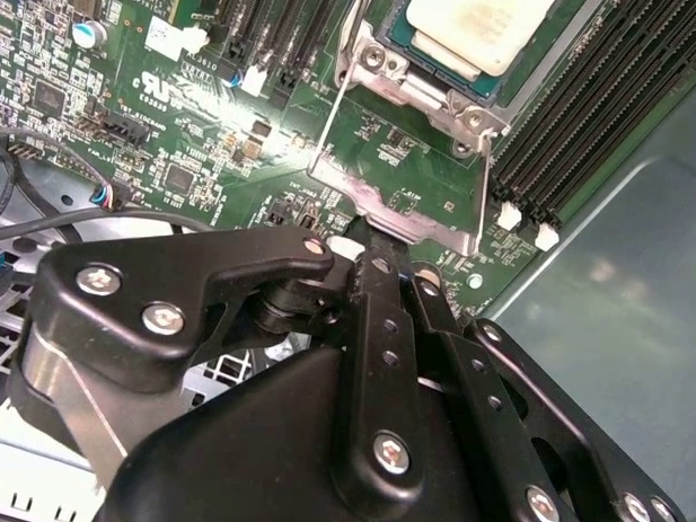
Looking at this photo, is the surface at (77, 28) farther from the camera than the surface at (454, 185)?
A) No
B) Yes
A
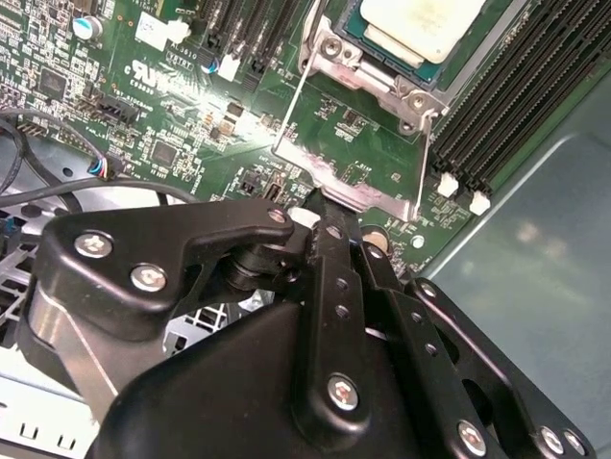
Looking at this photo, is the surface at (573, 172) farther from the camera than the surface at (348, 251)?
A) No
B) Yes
B
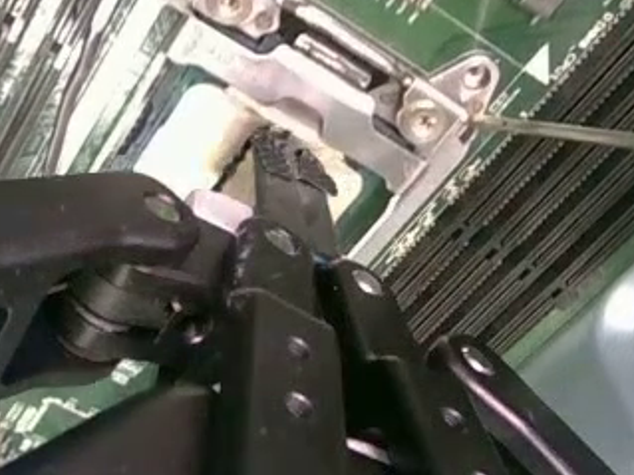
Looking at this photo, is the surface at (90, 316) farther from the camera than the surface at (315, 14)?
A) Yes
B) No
B
